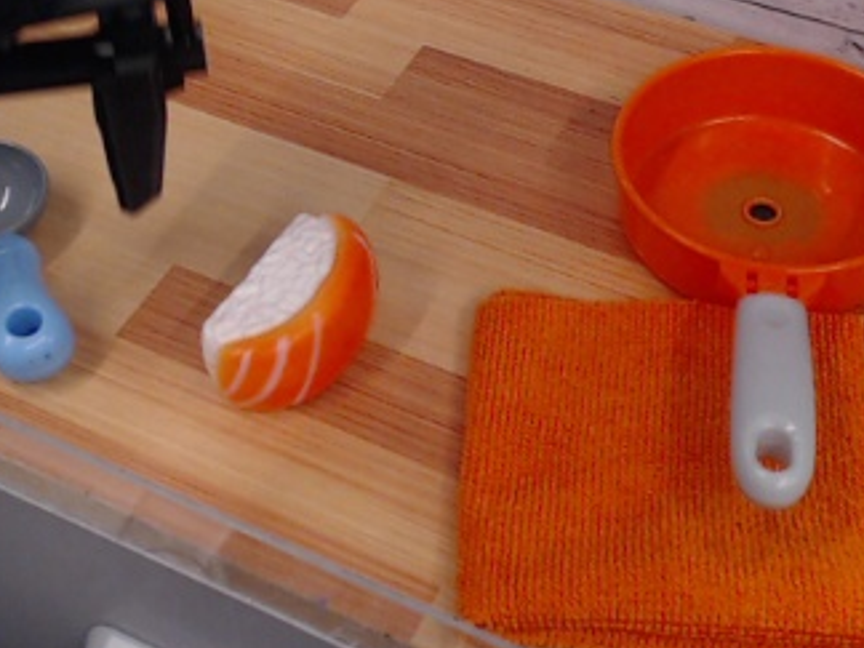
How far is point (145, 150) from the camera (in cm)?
40.9
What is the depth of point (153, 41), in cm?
39.4
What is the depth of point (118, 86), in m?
0.39
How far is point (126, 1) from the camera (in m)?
0.38
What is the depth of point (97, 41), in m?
0.40
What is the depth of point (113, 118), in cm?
39.9
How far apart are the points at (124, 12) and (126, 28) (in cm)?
0.6
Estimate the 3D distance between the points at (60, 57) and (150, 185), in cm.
4.2
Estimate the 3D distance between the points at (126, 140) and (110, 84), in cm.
1.9
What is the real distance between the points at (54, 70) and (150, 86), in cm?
2.5
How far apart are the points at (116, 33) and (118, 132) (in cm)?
2.6
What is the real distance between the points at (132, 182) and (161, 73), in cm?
3.2
